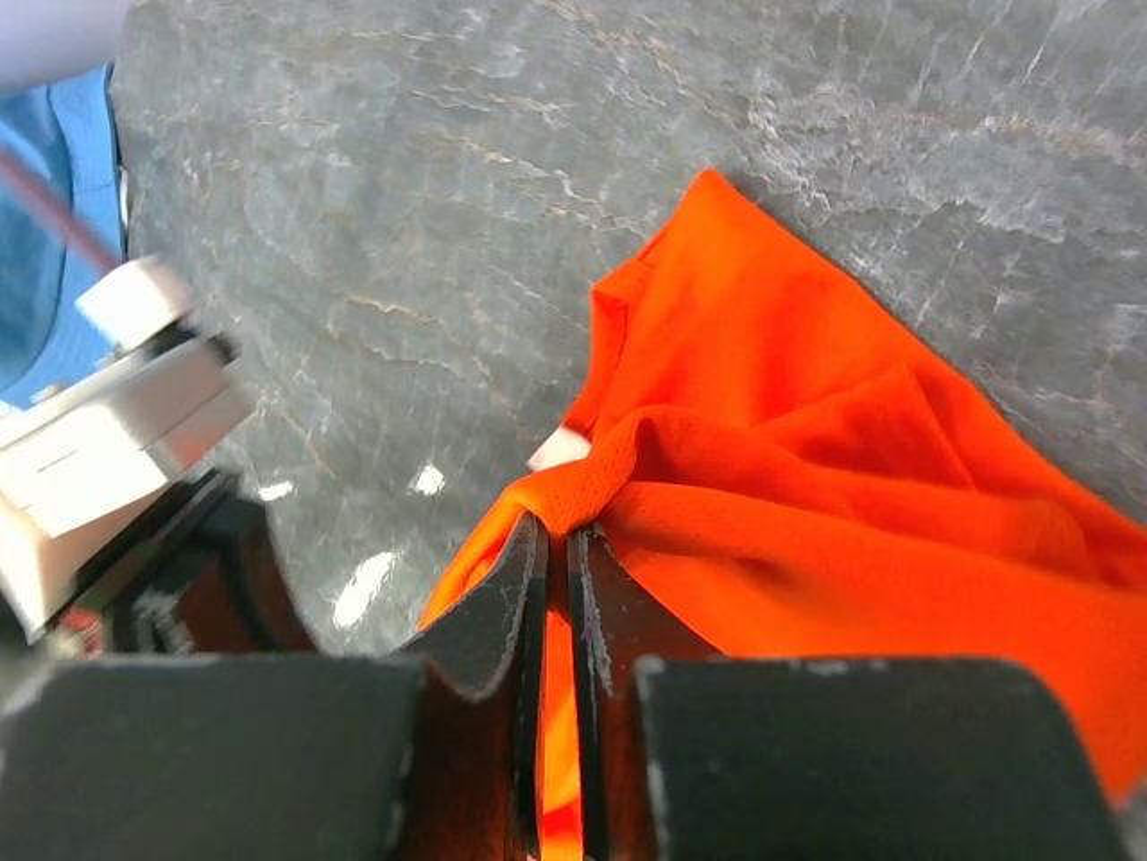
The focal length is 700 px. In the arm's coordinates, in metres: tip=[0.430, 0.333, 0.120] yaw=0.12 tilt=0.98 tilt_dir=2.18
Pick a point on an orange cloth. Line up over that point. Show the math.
Orange cloth: pixel (810, 488)
Spot straight below the gripper: (740, 481)
Gap right in the picture ≈ 0.031 m
Gap up in the picture ≈ 0.002 m
Picture right, in the arm's axes = (cos(yaw), sin(yaw)) = (cos(0.12), sin(0.12)) = (0.993, 0.120)
Picture up, in the arm's axes = (-sin(yaw), cos(yaw)) = (-0.120, 0.993)
Move = gap right × picture right + gap up × picture up = 0.031 × (0.993, 0.120) + 0.002 × (-0.120, 0.993) = (0.031, 0.006) m
Goal = tip + move = (0.430, 0.333) + (0.031, 0.006) = (0.461, 0.339) m
Distance to move = √(0.031² + 0.006²) = 0.032 m
Lined up before the move (within 0.02 m)? 0.032 ≥ 0.02, so no
